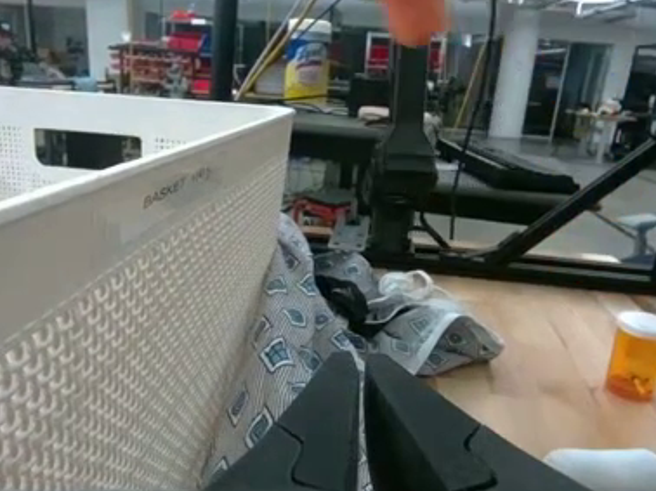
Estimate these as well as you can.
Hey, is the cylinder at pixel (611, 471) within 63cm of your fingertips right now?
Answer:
yes
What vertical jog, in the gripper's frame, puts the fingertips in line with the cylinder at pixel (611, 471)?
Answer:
down 17.4cm
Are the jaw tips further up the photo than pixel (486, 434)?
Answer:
yes
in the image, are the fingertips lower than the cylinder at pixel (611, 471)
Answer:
no
